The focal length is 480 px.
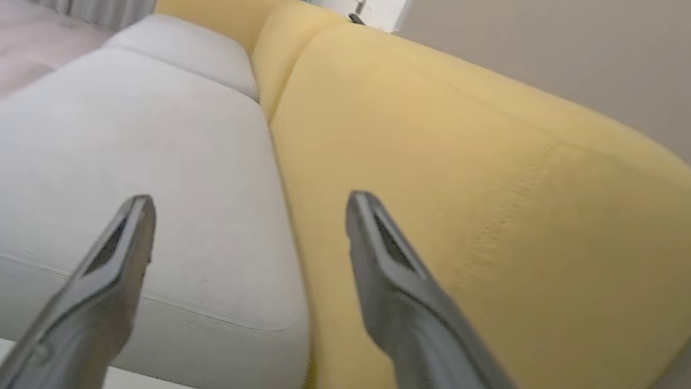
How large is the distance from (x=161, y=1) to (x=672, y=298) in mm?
2736

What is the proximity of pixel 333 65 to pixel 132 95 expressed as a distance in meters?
0.445

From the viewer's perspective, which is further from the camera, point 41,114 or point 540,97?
point 41,114

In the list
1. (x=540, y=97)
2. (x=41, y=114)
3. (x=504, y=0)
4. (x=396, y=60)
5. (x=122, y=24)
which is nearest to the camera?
(x=540, y=97)

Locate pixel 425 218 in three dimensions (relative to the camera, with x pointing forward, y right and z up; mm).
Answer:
(552, 83, -25)

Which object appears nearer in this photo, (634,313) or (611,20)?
(634,313)

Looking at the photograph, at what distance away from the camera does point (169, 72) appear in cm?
125.6

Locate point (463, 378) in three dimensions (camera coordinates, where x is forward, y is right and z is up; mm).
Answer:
(71, 16, -25)

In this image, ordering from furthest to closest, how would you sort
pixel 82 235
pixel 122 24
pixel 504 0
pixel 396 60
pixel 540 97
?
1. pixel 122 24
2. pixel 504 0
3. pixel 396 60
4. pixel 540 97
5. pixel 82 235

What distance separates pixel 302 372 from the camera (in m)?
0.595

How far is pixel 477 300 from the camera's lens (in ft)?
1.656

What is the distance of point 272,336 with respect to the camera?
1.843ft

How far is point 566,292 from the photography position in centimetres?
50.7

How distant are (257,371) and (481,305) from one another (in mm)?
248

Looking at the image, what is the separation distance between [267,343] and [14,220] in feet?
1.034

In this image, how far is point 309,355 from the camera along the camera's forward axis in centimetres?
65.6

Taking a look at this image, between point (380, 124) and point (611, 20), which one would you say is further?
point (611, 20)

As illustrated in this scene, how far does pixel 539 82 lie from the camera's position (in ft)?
3.160

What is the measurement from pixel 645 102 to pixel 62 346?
83.2 centimetres

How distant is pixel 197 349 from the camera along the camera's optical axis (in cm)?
51.4

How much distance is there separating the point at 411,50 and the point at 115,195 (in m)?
0.575

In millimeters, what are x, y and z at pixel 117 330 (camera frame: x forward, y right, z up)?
(80, -39, -24)

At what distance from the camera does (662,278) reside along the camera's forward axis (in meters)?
0.523
